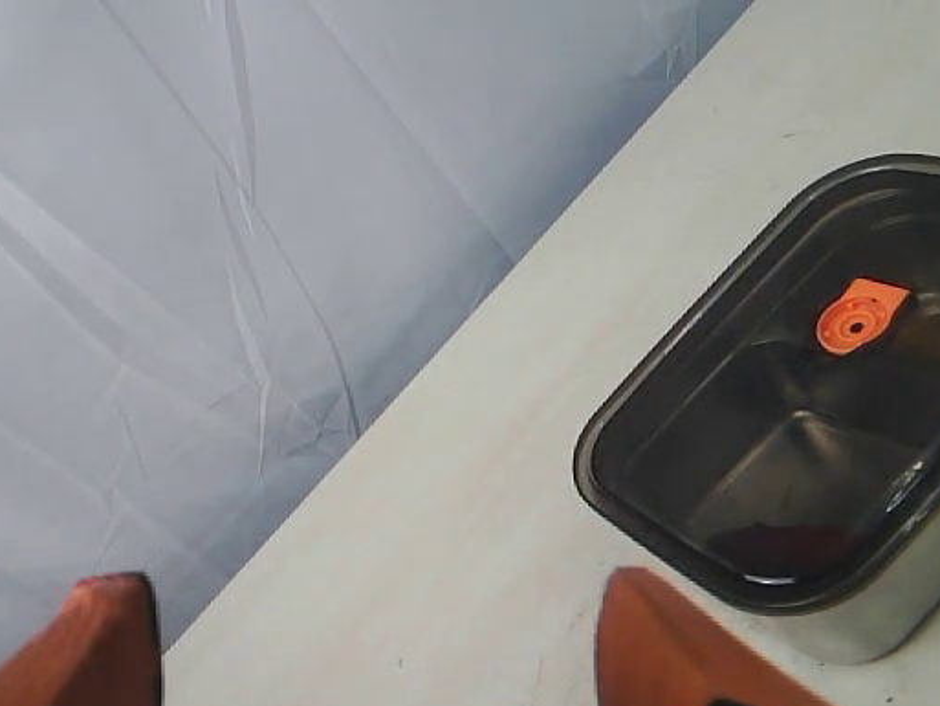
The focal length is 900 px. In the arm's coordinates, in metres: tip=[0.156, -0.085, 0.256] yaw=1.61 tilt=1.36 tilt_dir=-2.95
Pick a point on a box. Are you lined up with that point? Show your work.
Box: pixel (884, 626)
Where the gripper would land if it went straight down: below the picture
Offset right in the picture ≈ 0.056 m
Offset up in the picture ≈ 0.141 m
Picture right, in the arm's axes = (cos(yaw), sin(yaw)) = (cos(1.61), sin(1.61)) = (-0.039, 0.999)
Picture up, in the arm's axes = (-sin(yaw), cos(yaw)) = (-0.999, -0.039)
Move = offset right × picture right + offset up × picture up = 0.056 × (-0.039, 0.999) + 0.141 × (-0.999, -0.039) = (-0.143, 0.050) m
Goal = tip + move = (0.156, -0.085) + (-0.143, 0.050) = (0.013, -0.035) m
Distance to move = √((-0.143)² + 0.050²) = 0.151 m
Lined up (within 0.02 m)? 0.151 ≥ 0.02, so no
